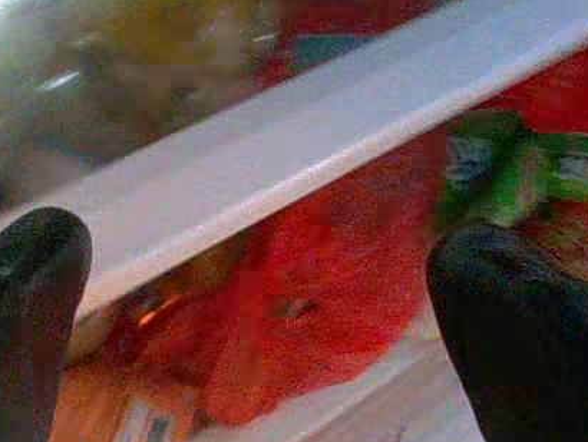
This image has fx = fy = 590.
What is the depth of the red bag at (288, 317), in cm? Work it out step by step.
Actual size ≈ 15.2 cm
Endpoints: (202, 393), (438, 186)
Apparent size = √((438 − 202)² + (393 − 186)²) = 314 px
Depth = focal length × actual size / apparent size = 590 × 15.2 / 314 = 28.6 cm
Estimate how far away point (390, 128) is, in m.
0.15
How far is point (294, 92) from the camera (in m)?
0.15
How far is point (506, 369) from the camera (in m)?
0.08
